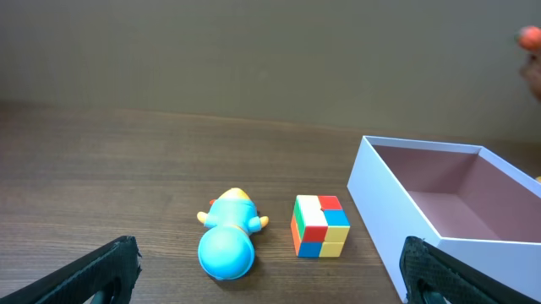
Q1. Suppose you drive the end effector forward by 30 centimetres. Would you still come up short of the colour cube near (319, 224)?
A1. no

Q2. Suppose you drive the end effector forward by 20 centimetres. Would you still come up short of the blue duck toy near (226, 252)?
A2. no

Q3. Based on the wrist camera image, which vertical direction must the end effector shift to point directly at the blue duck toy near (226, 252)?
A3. down

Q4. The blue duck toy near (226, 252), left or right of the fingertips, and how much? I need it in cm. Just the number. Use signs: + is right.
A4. -4.0

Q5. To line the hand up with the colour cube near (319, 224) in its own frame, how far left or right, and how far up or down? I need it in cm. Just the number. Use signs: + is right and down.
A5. (+5.0, +11.8)

